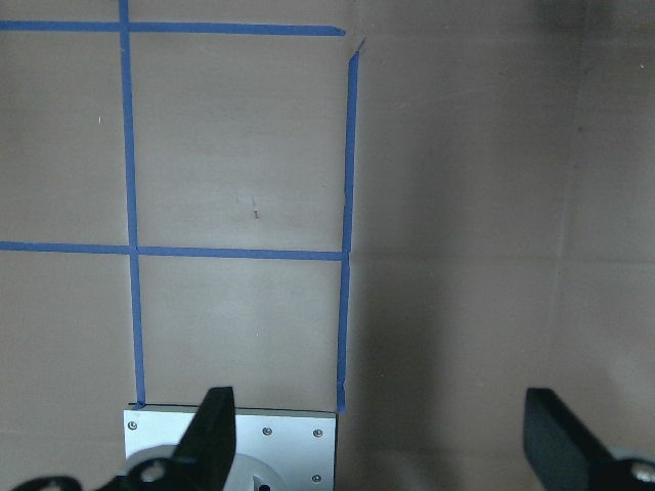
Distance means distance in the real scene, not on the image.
What is the distance between pixel (x=223, y=126) and pixel (x=335, y=15), measured point to point? No need to be exact. Tell me briefly.
Answer: The distance is about 0.16 meters.
How much distance lies between pixel (x=596, y=422) and pixel (x=342, y=404), point to point? No need to be exact. Tell me briefly.
Answer: Approximately 0.31 meters.
Depth reading at pixel (x=335, y=15)? No need to be exact. Tell me briefly.
Answer: Somewhere near 0.49 meters.
Find the depth of pixel (x=342, y=404). No need to be exact. Tell me briefly.
Answer: Depth: 0.57 meters.
what depth is pixel (x=223, y=126) at
No need to be exact. Tell me briefly.
Answer: Somewhere near 0.51 meters.
i need the depth for pixel (x=307, y=391)
No need to be exact. Tell me briefly.
Answer: Estimated at 0.56 meters.
